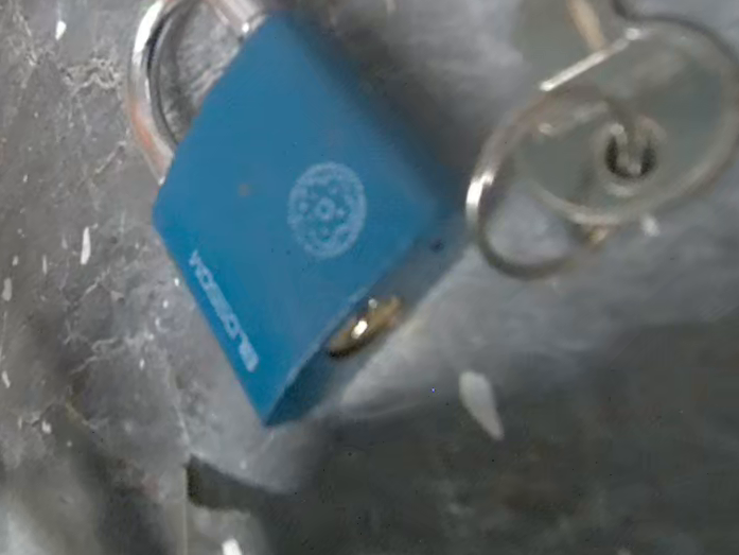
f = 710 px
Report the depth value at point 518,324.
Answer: 8.5 cm.
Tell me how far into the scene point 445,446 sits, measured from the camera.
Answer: 9.1 cm.
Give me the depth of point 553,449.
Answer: 8.4 cm.
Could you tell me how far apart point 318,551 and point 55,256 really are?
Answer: 8.1 cm.
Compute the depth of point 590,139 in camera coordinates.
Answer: 7.8 cm.
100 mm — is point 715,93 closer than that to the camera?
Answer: Yes.
